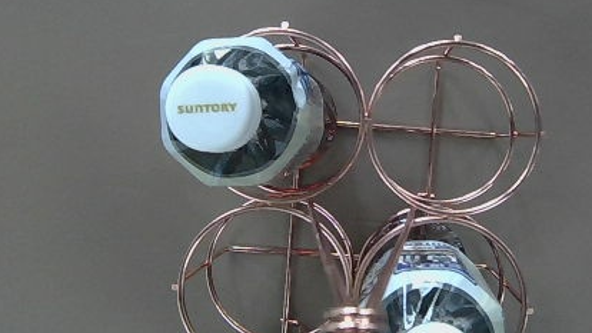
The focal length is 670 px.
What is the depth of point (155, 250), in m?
0.443
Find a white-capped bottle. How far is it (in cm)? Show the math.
Position in the image: (248, 117)
Endpoints: (184, 57), (294, 167)
Apparent span = √((294 - 184)² + (167 - 57)²) = 156 px
True span ≈ 6.9 cm
Depth = focal length · true span / apparent span = 670 · 6.9 / 156 = 29.6 cm
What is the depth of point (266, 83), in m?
0.289
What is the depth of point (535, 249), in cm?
43.9
